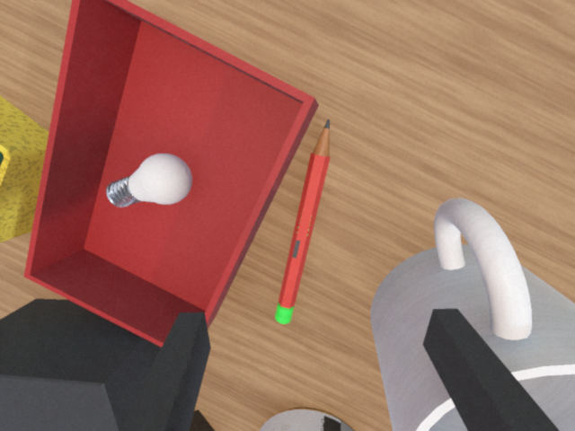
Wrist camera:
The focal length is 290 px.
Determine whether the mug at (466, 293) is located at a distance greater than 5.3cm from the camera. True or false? true
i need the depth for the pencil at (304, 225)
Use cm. That's 14.5cm.
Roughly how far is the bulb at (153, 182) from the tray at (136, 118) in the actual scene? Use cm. About 4.3cm, straight-line.
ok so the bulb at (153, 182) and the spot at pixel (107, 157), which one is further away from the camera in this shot It would be the spot at pixel (107, 157).
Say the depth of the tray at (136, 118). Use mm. 147mm from the camera.
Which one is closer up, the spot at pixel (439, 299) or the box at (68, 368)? I'd say the spot at pixel (439, 299).
